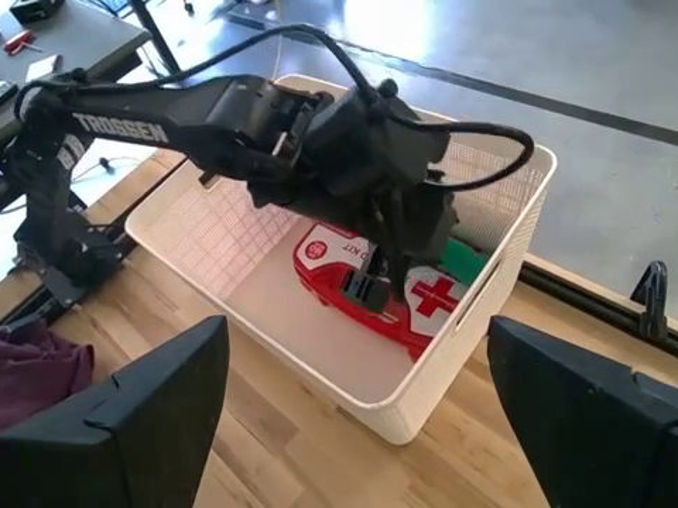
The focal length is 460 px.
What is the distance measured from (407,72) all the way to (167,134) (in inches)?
86.41

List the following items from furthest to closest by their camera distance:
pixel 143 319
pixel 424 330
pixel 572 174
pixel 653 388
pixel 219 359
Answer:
pixel 572 174, pixel 143 319, pixel 424 330, pixel 219 359, pixel 653 388

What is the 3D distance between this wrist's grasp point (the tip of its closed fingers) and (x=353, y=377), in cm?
48.4

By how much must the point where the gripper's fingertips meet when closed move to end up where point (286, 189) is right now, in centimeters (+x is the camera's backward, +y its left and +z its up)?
(-26.5, 5.0, 7.1)

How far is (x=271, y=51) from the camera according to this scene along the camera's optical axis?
2.832 m

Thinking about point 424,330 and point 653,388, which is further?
point 424,330

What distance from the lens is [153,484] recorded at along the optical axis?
6.8cm

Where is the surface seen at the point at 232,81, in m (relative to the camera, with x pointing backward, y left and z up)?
(-0.363, 0.086, 0.138)

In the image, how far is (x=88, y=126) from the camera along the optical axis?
404 mm

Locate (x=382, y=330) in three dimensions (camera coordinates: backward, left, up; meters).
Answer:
(-0.527, -0.049, -0.088)

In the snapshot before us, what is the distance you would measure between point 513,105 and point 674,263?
0.934 meters

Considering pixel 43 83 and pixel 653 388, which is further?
pixel 43 83

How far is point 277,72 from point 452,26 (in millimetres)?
1008

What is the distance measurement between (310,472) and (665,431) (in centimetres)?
52.5

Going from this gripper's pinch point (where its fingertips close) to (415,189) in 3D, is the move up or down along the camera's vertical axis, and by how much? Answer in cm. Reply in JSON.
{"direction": "up", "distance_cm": 7.0}

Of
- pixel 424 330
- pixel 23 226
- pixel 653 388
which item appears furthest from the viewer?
pixel 23 226

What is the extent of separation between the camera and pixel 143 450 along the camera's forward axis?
0.065 metres

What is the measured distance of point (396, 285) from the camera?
1.391ft

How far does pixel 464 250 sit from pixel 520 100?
1.784 metres

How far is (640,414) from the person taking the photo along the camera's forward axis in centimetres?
6.4

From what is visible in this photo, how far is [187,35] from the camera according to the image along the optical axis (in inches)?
125.41

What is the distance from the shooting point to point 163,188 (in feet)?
1.743

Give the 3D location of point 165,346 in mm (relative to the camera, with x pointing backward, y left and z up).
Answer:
(-86, 33, -18)

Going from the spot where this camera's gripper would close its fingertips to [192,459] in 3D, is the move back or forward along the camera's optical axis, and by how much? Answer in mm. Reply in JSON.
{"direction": "back", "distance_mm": 26}

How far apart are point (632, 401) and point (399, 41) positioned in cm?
274.1

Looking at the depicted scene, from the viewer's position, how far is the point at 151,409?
0.220ft

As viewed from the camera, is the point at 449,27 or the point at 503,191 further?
the point at 449,27
